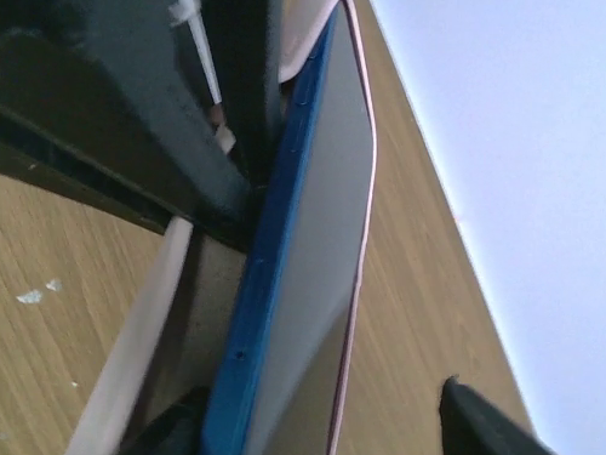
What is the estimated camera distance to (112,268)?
0.797 ft

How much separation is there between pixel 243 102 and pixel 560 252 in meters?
0.443

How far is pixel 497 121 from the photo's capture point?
0.458 meters

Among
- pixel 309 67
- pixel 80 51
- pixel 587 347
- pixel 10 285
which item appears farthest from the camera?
pixel 587 347

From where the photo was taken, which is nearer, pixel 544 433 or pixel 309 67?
pixel 309 67

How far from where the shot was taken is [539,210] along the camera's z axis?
45.3 cm

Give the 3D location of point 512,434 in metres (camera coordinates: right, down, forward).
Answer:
(0.031, 0.030, 0.066)

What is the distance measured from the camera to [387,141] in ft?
1.435

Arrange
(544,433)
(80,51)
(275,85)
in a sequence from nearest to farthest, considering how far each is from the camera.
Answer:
(80,51) < (275,85) < (544,433)

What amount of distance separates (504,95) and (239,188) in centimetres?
42.8

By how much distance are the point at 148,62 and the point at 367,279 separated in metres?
0.326

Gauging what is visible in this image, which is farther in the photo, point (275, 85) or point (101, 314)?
point (101, 314)

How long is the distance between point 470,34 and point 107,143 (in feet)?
1.529

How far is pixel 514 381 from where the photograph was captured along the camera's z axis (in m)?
0.479

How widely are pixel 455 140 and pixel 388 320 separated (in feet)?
0.736

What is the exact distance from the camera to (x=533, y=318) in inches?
19.12

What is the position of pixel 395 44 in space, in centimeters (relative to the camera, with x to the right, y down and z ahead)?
(9.9, -19.4, 50.6)

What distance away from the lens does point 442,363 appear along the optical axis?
1.332ft

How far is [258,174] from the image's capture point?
0.107 metres

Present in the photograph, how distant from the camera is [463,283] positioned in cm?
46.2

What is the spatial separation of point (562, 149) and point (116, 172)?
1.465ft

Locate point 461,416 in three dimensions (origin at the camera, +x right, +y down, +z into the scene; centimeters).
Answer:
(2.7, 3.2, 7.7)
